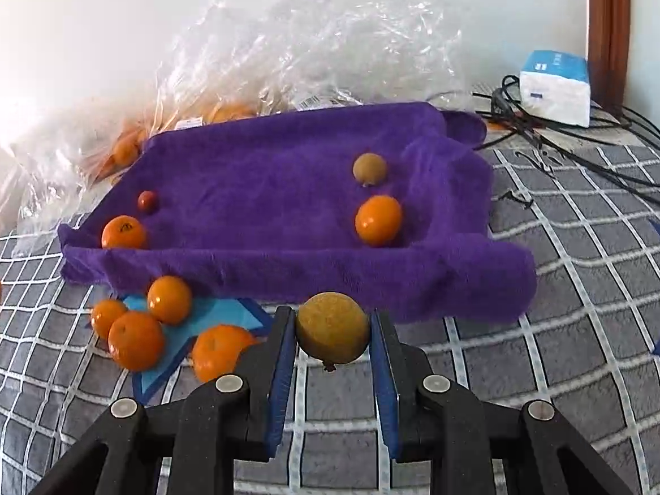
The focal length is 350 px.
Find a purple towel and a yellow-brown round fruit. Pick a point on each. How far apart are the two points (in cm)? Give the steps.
Purple towel: at (280, 193), depth ≈ 30.6 cm
Yellow-brown round fruit: at (333, 328), depth ≈ 10.3 cm
Gap in the image plane ≈ 7.7 cm
Depth gap = 30.6 - 10.3 = 20.3 cm
Distance = √(gap in the image plane² + depth gap²) = √(7.7² + 20.3²) = 21.7 cm
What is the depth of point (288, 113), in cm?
36.1
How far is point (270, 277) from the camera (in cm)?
21.1
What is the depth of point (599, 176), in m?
0.255
